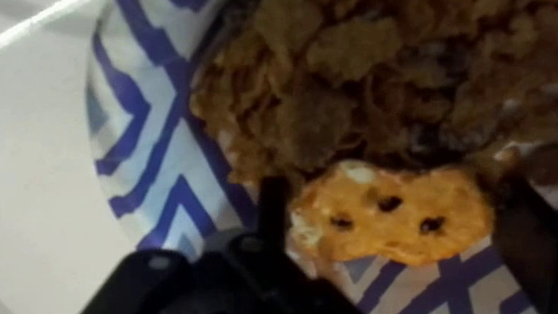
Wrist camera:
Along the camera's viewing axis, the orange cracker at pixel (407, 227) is 16 cm out.
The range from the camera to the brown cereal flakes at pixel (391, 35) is 13 cm.
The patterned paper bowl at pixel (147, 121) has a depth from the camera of 14 cm.
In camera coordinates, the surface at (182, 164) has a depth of 15 cm.
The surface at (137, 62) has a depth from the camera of 13 cm.
